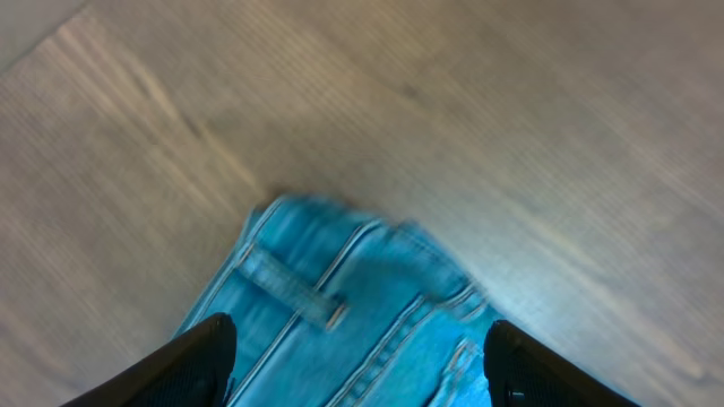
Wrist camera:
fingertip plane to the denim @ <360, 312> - 110 mm
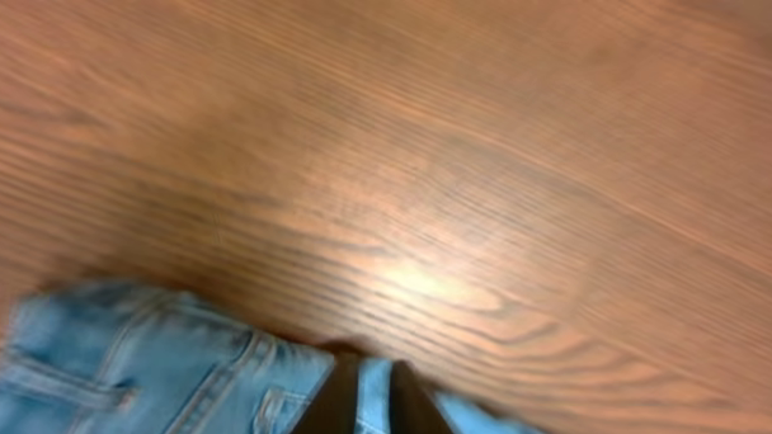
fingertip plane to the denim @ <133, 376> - 77 mm
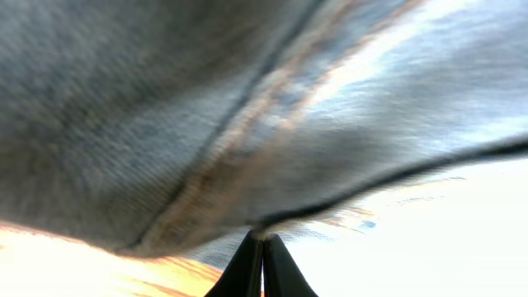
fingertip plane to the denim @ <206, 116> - 14 mm
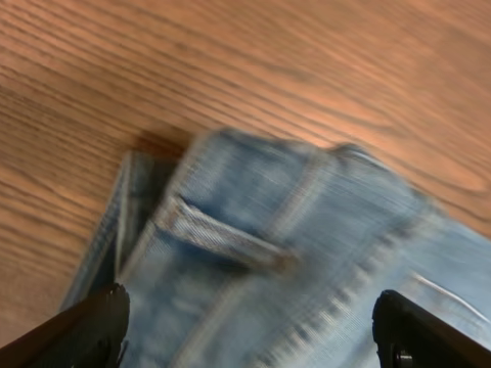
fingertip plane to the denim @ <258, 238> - 86 mm
